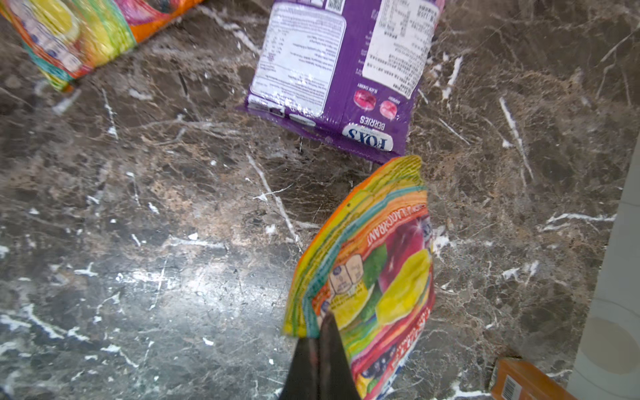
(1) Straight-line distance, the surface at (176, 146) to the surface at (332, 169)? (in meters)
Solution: 0.125m.
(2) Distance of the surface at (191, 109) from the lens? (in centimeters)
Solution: 17.4cm.
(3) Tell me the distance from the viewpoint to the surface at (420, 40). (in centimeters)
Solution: 16.3cm.
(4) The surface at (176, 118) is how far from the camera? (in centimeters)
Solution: 17.3cm.
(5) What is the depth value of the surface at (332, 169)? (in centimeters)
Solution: 19.4cm.
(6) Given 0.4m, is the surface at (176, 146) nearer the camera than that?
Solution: Yes.
